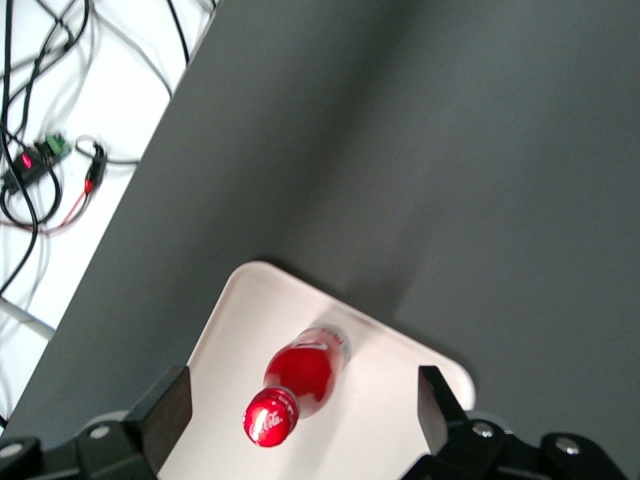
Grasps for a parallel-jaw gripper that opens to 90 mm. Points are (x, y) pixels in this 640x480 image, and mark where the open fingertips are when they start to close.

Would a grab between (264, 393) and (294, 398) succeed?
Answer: No

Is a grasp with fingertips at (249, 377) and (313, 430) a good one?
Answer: Yes

